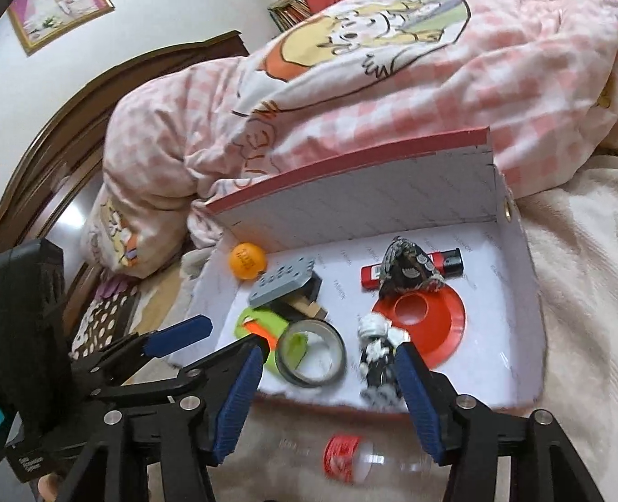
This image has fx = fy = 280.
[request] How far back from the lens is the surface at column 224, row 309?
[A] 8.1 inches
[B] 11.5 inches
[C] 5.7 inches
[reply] [B] 11.5 inches
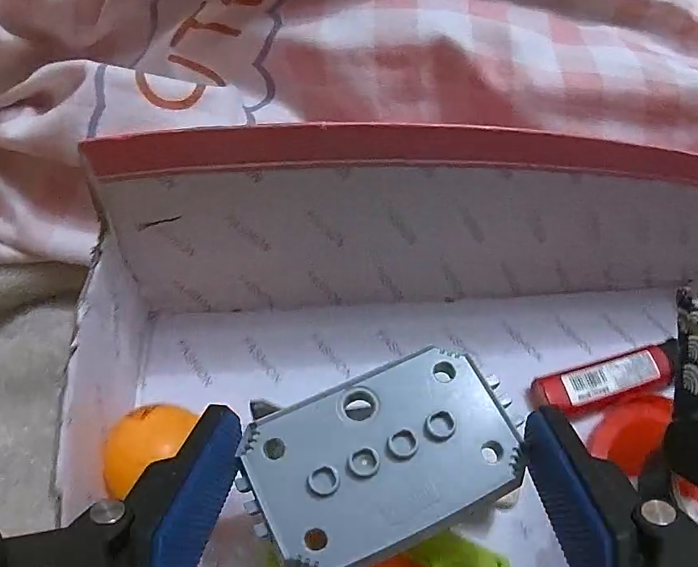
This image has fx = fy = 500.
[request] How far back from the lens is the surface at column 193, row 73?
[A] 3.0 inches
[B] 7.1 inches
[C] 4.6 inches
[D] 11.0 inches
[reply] [B] 7.1 inches
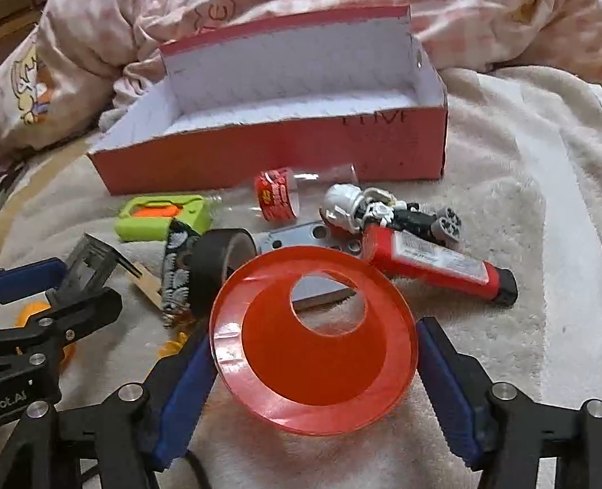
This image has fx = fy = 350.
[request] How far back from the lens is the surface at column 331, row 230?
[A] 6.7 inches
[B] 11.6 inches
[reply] [A] 6.7 inches
